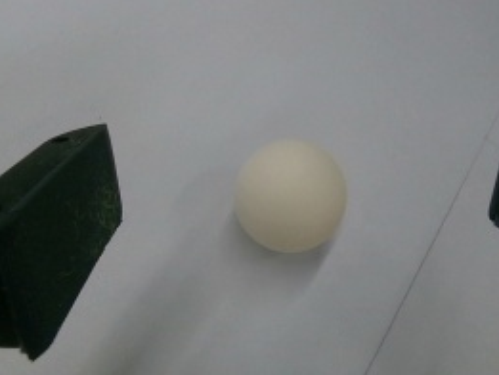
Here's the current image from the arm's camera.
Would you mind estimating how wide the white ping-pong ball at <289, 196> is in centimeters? 3.9 cm
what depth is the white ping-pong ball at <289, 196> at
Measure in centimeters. 13.2 cm
